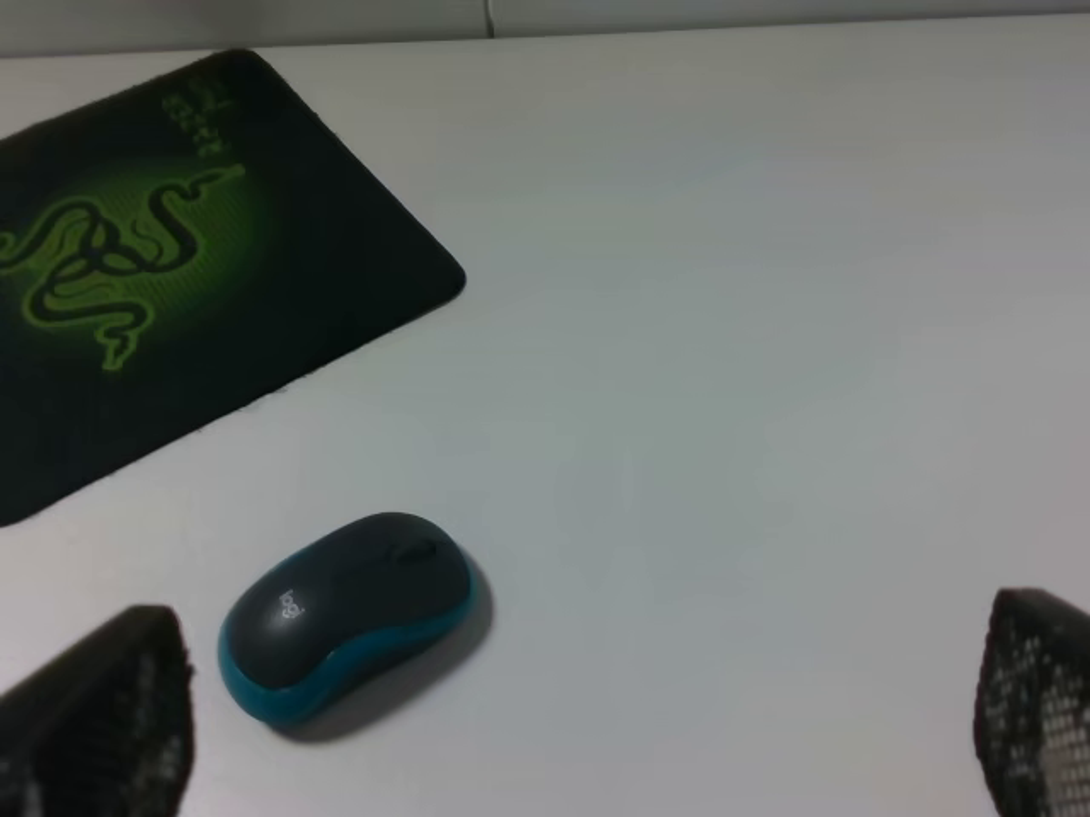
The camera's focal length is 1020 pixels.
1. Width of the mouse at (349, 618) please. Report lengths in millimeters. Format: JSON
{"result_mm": 55}
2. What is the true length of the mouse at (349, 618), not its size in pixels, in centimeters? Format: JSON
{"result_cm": 9.6}
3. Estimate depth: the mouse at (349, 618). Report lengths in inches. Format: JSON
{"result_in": 14.6}
